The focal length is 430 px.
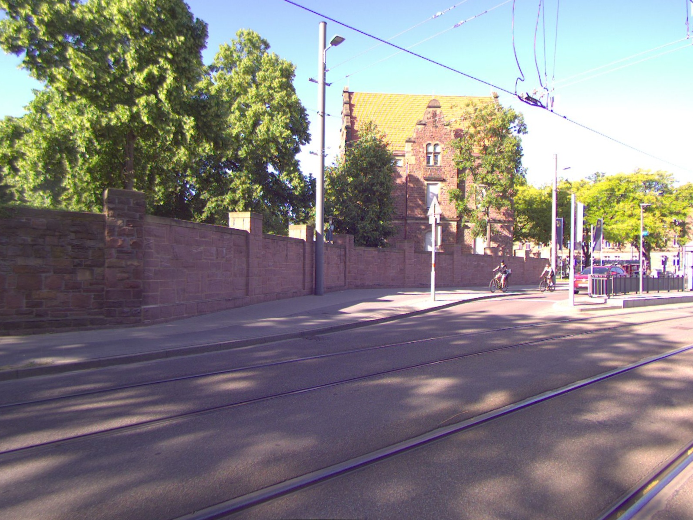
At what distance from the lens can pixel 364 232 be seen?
25.1m

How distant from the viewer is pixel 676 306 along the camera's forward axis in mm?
17387

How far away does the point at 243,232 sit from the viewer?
41.6ft

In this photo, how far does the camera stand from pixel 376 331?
9.72 metres

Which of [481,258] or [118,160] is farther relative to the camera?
[481,258]

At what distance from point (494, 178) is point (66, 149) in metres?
32.2

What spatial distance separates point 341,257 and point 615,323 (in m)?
12.0

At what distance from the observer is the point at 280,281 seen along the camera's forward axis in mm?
14915

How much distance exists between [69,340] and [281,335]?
3798 mm

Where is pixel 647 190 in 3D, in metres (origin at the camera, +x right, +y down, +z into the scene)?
(33.33, -7.47, 49.36)

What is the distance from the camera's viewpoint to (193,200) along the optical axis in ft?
114

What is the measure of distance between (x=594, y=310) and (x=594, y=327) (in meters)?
4.76

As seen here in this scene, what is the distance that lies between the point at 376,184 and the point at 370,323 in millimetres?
15749

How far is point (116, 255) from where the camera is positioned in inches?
338

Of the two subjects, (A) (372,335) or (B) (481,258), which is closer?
(A) (372,335)

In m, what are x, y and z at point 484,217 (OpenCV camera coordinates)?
(12.59, -3.75, 40.00)

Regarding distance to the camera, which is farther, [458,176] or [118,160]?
[458,176]

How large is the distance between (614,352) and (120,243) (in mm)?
9624

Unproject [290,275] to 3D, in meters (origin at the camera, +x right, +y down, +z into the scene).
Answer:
(-2.08, 0.56, 15.70)

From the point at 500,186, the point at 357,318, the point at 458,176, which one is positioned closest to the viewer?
the point at 357,318

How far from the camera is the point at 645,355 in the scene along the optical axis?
7.62m

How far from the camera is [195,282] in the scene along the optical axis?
1063cm

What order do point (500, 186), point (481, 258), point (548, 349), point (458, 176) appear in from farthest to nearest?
point (458, 176) → point (500, 186) → point (481, 258) → point (548, 349)
